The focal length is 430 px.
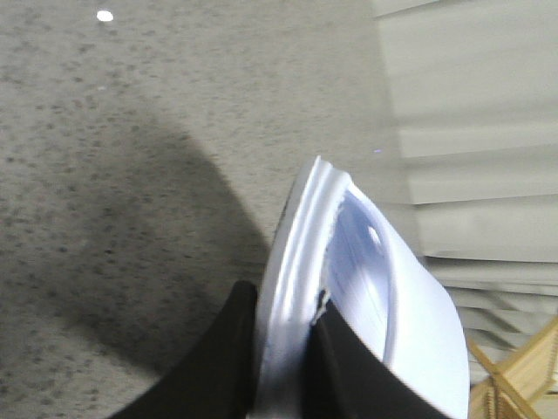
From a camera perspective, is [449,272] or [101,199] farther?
[449,272]

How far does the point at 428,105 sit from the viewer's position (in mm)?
647

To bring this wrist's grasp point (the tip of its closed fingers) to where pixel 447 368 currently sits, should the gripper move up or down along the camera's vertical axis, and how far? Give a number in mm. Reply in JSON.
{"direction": "down", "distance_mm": 22}

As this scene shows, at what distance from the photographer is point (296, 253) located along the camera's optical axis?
3.59 inches

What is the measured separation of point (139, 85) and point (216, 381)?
0.148 meters

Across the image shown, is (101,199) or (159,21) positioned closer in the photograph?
(101,199)

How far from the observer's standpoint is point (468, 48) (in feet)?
1.785

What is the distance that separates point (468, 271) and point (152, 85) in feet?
3.141

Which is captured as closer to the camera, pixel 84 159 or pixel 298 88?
pixel 84 159

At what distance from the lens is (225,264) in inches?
9.55

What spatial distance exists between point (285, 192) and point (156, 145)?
13.6cm

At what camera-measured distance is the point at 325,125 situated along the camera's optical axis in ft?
1.282

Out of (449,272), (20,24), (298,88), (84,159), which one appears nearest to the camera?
(20,24)

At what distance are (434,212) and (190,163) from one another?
2.351ft

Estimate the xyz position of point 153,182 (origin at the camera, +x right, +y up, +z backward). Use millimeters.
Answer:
(-56, 4, -193)

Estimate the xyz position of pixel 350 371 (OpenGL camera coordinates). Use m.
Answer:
(0.012, -0.031, -0.074)

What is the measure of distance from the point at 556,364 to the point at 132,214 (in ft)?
4.243

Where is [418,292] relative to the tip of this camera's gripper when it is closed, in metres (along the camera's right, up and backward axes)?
(0.044, 0.001, -0.020)

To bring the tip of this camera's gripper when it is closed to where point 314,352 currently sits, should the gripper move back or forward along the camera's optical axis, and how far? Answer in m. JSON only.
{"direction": "back", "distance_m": 0.030}

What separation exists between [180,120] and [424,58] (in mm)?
457

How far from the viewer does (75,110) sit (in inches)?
6.20

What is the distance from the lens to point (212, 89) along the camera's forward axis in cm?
23.3

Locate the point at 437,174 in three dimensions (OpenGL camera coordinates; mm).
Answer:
(272, 31, -746)

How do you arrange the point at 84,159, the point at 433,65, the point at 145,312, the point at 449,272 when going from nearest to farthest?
1. the point at 84,159
2. the point at 145,312
3. the point at 433,65
4. the point at 449,272

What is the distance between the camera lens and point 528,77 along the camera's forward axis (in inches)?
22.83

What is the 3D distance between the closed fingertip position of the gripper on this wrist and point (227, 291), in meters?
0.134

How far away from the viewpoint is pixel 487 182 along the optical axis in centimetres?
71.6
